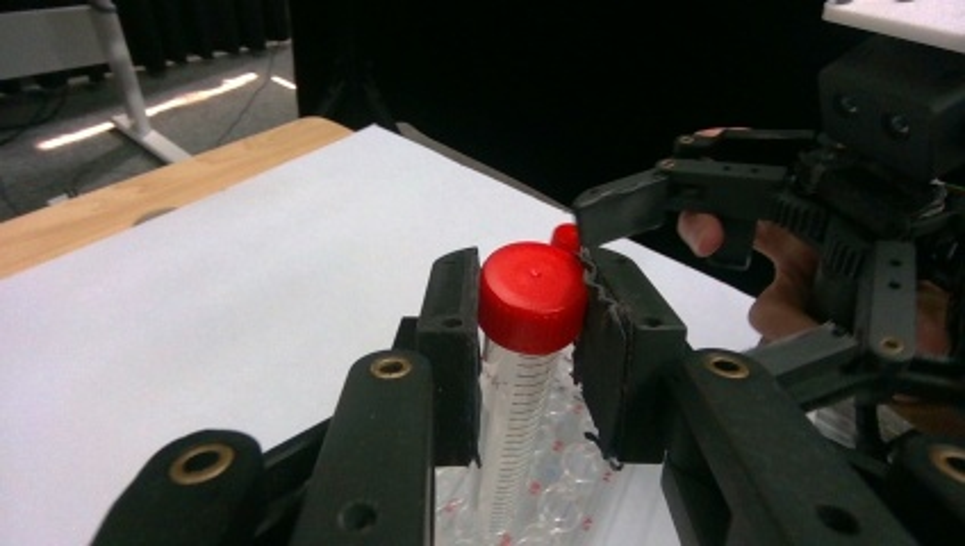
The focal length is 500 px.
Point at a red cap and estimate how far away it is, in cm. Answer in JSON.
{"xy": [529, 299], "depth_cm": 8.0}
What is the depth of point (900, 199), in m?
0.16
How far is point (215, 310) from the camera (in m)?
0.34
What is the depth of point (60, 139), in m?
1.52
